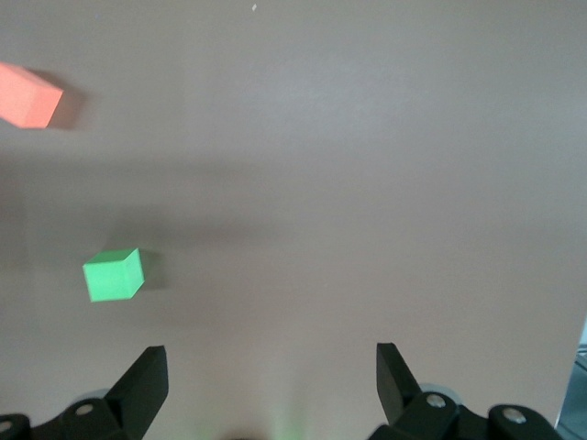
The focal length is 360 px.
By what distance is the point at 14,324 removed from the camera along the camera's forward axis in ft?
1.961

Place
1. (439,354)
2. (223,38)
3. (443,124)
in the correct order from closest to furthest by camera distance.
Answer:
(223,38) < (443,124) < (439,354)

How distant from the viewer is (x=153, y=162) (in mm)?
549

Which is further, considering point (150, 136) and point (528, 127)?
point (528, 127)

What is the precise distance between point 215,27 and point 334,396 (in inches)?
26.61

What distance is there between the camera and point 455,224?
24.32 inches

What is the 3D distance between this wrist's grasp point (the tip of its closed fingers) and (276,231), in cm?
43.3

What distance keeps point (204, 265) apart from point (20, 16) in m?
0.435

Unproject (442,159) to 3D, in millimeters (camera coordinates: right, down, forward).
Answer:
(243, -104, 586)

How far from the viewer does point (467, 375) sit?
0.704m

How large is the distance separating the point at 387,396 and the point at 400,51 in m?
0.533

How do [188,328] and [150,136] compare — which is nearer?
[150,136]

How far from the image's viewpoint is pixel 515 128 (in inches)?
22.95

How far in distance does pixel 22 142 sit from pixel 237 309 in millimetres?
421

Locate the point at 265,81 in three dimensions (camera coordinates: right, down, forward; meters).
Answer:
(-0.045, -0.211, 0.532)

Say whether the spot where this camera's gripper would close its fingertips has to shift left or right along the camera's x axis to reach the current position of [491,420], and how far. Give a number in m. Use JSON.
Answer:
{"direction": "right", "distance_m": 0.065}

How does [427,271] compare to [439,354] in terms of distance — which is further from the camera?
[439,354]

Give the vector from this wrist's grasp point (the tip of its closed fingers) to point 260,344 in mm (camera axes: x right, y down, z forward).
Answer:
(-53, 164, 483)

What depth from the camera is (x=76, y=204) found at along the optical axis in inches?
21.87

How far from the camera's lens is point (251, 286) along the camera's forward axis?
2.019 ft

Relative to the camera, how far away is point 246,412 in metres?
0.684

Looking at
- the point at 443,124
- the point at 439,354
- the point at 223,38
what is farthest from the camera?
the point at 439,354

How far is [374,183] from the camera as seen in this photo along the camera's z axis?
587mm

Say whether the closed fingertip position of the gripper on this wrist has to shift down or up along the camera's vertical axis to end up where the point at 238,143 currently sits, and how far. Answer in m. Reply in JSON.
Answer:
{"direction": "up", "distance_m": 0.181}

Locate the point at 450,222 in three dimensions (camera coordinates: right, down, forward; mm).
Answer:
(270, 1, 616)

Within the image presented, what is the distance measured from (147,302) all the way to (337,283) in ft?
1.083

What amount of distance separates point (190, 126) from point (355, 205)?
0.291 m
